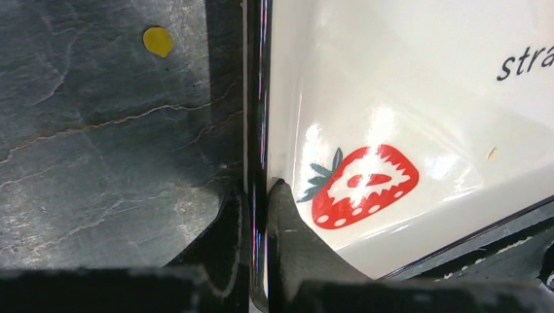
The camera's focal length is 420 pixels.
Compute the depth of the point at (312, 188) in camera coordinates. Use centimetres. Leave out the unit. 16.6
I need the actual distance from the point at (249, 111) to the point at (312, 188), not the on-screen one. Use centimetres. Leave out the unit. 4.9
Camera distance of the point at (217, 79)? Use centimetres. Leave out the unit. 11.9
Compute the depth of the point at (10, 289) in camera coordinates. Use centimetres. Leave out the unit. 3.3
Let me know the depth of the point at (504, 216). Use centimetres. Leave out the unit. 27.5
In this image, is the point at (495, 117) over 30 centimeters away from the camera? No
